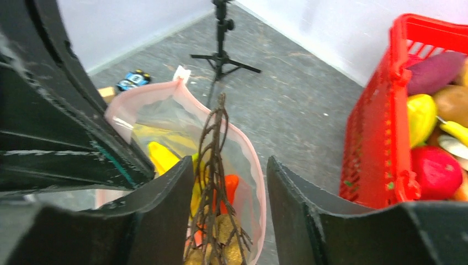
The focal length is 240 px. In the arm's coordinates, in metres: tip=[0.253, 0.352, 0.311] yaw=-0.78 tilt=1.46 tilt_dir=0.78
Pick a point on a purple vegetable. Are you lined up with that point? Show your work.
Purple vegetable: pixel (436, 71)
Spot straight below the gripper: (220, 239)
Error right in the picture ≈ 0.278 m
Error up in the picture ≈ 0.172 m
Picture right, in the arm's axes = (cos(yaw), sin(yaw)) = (cos(-0.78), sin(-0.78)) = (0.711, -0.703)
Picture up, in the arm's axes = (-sin(yaw), cos(yaw)) = (0.703, 0.711)
Move = error right × picture right + error up × picture up = 0.278 × (0.711, -0.703) + 0.172 × (0.703, 0.711) = (0.319, -0.073) m
Target = tip + move = (0.253, 0.352) + (0.319, -0.073) = (0.572, 0.279) m
Length of the move = √(0.319² + (-0.073)²) = 0.327 m
Lined up (within 0.02 m)? 0.327 ≥ 0.02, so no
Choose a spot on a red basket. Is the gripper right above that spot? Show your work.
Red basket: pixel (379, 184)
Spot straight below the gripper: (220, 239)
Error right in the picture ≈ 0.189 m
Error up in the picture ≈ 0.036 m
Picture right, in the arm's axes = (cos(yaw), sin(yaw)) = (cos(-0.78), sin(-0.78)) = (0.711, -0.703)
Picture up, in the arm's axes = (-sin(yaw), cos(yaw)) = (0.703, 0.711)
Move = error right × picture right + error up × picture up = 0.189 × (0.711, -0.703) + 0.036 × (0.703, 0.711) = (0.160, -0.107) m
Target = tip + move = (0.253, 0.352) + (0.160, -0.107) = (0.413, 0.245) m
Length of the move = √(0.160² + (-0.107)²) = 0.192 m
Lined up (within 0.02 m)? 0.192 ≥ 0.02, so no
